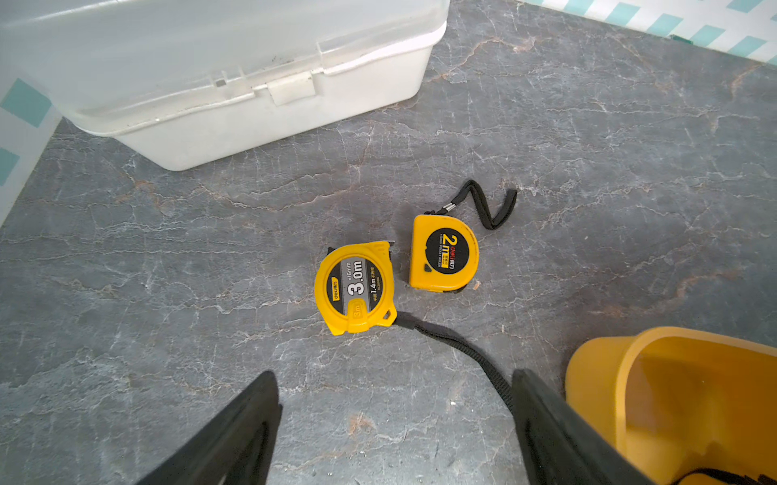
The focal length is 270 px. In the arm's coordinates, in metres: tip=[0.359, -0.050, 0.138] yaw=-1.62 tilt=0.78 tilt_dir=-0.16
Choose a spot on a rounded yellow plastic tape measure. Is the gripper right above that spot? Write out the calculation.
Rounded yellow plastic tape measure: at (354, 277)
Where the gripper would land: (375, 353)
Offset right in the image ~ -0.018 m
Offset up in the image ~ 0.051 m
Image right, in the arm's axes = (cos(yaw), sin(yaw)) = (cos(-1.62), sin(-1.62)) = (-0.049, -0.999)
Image up, in the arm's axes = (-sin(yaw), cos(yaw)) = (0.999, -0.049)
Move = offset right * image right + offset up * image up = -0.018 * (-0.049, -0.999) + 0.051 * (0.999, -0.049) = (0.052, 0.015) m
Goal = tip + move = (0.359, -0.050) + (0.052, 0.015) = (0.411, -0.035) m
Length of the move = sqrt(0.052**2 + 0.015**2) = 0.054 m
Lined up (within 0.02 m)? 0.054 >= 0.02, so no
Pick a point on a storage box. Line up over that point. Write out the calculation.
Storage box: at (198, 79)
Where the gripper would land: (375, 353)
Offset right in the image ~ -0.116 m
Offset up in the image ~ 0.154 m
Image right, in the arm's axes = (cos(yaw), sin(yaw)) = (cos(-1.62), sin(-1.62)) = (-0.049, -0.999)
Image up, in the arm's axes = (-sin(yaw), cos(yaw)) = (0.999, -0.049)
Move = offset right * image right + offset up * image up = -0.116 * (-0.049, -0.999) + 0.154 * (0.999, -0.049) = (0.160, 0.108) m
Goal = tip + move = (0.359, -0.050) + (0.160, 0.108) = (0.519, 0.058) m
Length of the move = sqrt(0.160**2 + 0.108**2) = 0.193 m
Already lined up (within 0.02 m)? 0.193 >= 0.02, so no
